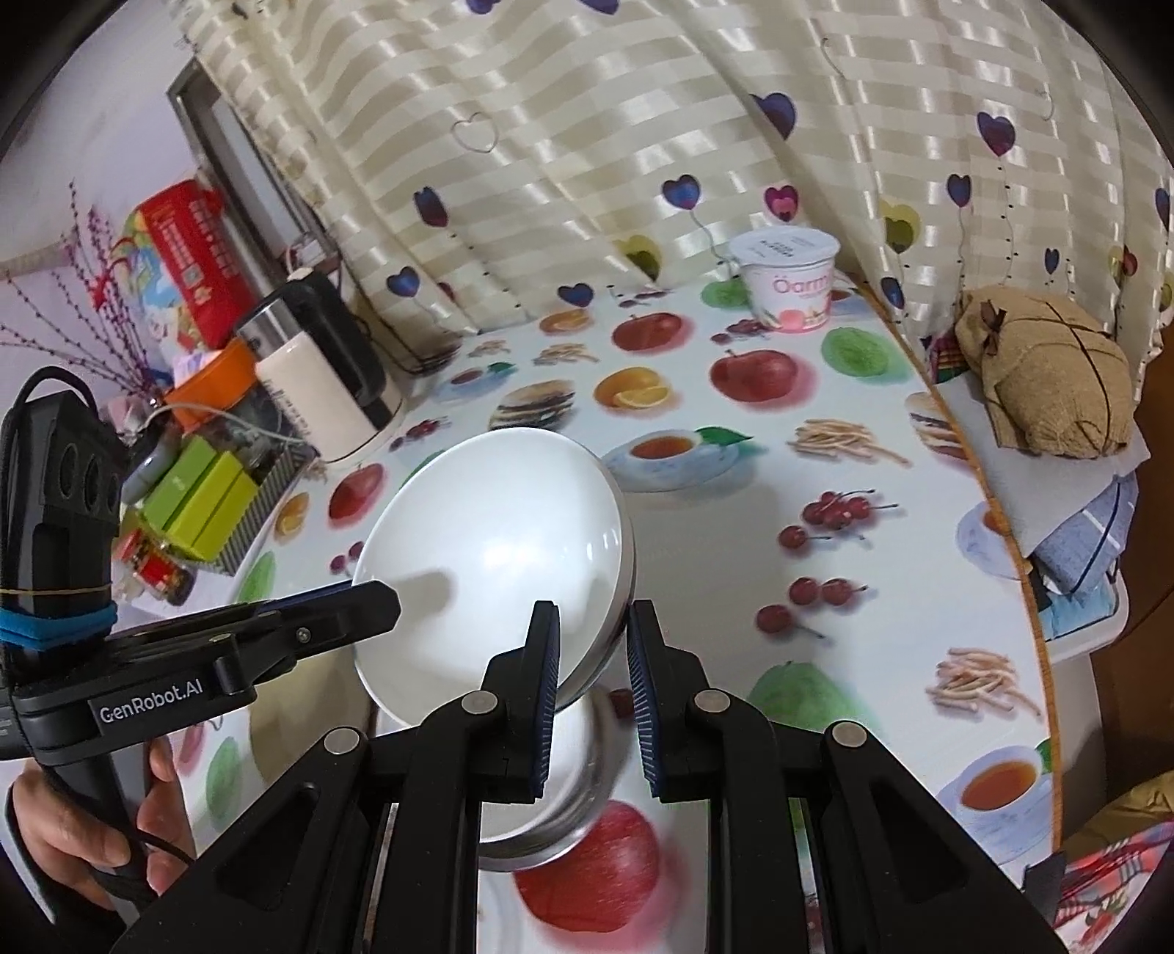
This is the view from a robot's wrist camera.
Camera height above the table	245 mm
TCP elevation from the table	131 mm
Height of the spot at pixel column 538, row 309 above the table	16 mm
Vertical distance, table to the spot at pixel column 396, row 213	232 mm
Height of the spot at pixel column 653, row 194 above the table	136 mm
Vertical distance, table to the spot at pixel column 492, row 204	188 mm
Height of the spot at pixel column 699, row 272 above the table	16 mm
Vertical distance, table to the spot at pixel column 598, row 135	227 mm
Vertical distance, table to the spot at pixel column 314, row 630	161 mm
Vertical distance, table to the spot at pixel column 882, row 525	0 mm
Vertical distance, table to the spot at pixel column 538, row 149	233 mm
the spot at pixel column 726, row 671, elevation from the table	0 mm
